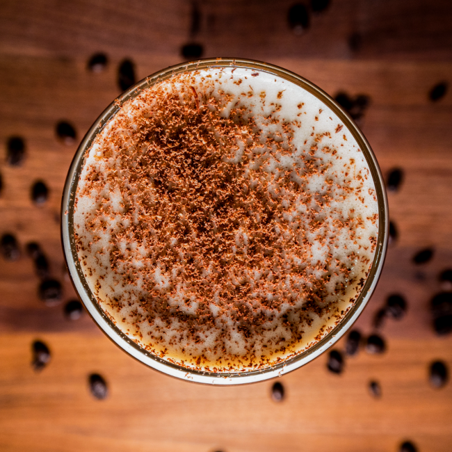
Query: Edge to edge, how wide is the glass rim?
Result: 81 millimeters
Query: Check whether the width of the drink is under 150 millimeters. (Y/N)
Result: Y.
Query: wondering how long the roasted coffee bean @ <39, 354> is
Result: 10 millimeters or so.
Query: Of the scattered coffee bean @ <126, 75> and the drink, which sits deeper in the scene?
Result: the scattered coffee bean
